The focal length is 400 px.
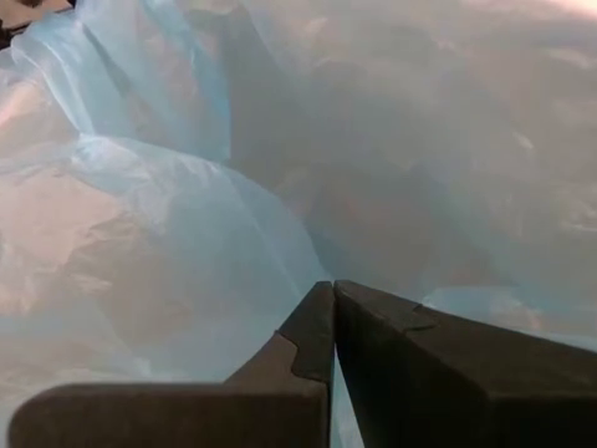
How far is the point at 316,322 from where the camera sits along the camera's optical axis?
0.258 ft

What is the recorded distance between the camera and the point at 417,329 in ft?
0.218

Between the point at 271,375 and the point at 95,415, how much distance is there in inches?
1.07

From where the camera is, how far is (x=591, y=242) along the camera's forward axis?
151mm

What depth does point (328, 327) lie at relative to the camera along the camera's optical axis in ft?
0.253

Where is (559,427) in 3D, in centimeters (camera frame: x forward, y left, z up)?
(3.5, -2.3, -1.8)

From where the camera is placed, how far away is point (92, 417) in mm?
36

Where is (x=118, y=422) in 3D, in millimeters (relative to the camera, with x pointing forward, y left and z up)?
(36, 17, -18)

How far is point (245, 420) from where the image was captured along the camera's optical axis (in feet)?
0.118

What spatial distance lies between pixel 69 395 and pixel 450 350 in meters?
0.047

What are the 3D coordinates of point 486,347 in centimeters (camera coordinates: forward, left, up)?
(5.6, -2.6, -1.7)

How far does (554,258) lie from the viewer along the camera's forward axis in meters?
0.153

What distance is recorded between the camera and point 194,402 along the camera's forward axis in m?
0.036

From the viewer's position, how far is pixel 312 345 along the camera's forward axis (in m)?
0.070
